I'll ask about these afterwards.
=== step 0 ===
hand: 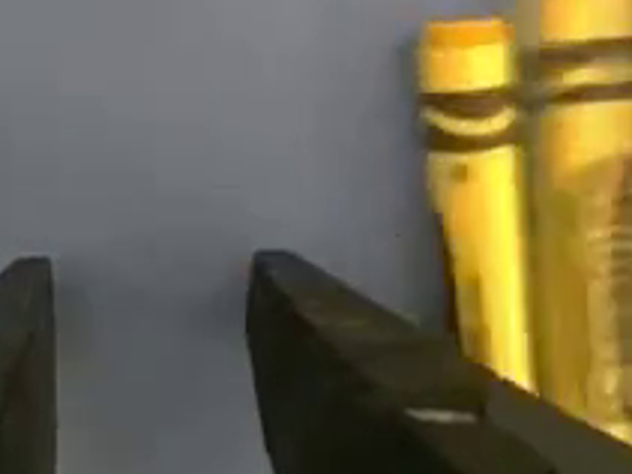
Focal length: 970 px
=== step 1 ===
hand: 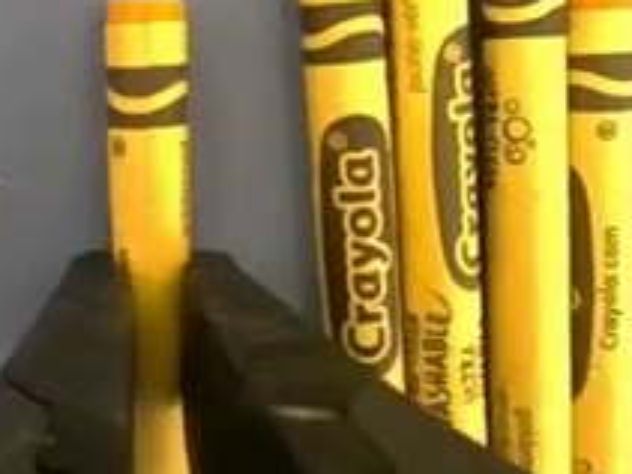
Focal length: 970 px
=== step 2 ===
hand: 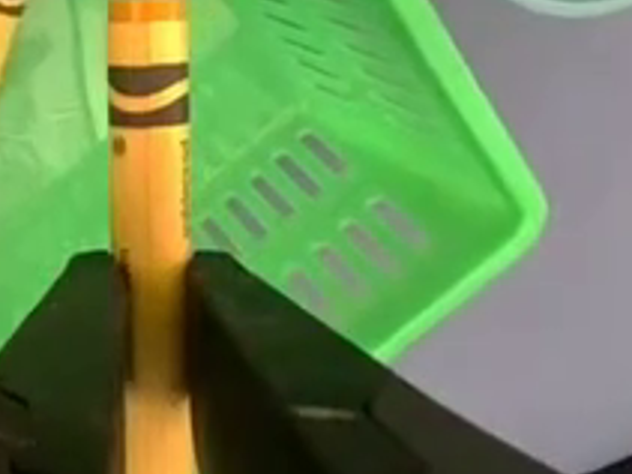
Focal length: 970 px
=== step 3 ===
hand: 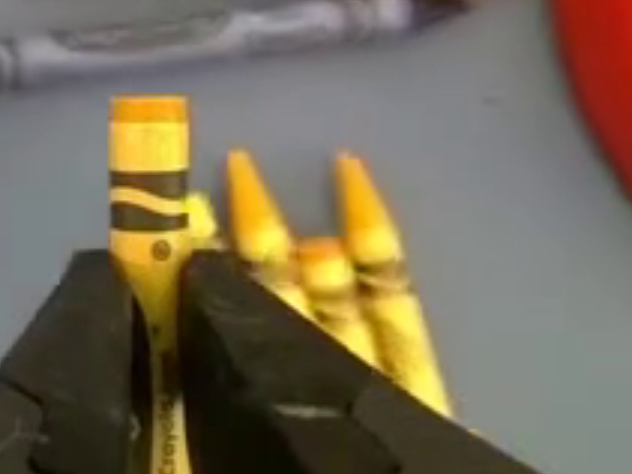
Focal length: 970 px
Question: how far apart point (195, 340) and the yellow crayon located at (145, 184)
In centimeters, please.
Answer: 1.9

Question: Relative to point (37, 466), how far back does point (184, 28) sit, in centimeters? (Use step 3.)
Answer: 9.6

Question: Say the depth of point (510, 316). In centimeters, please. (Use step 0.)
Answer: 11.5

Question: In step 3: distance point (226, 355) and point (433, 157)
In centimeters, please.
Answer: 10.6

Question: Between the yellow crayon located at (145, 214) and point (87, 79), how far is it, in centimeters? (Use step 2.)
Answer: 9.9

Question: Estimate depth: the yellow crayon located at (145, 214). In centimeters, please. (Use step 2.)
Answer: 9.9

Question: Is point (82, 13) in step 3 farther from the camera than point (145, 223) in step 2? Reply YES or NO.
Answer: YES

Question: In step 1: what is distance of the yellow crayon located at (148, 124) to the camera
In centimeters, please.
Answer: 10.0

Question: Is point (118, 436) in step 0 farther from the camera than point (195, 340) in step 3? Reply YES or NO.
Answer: YES

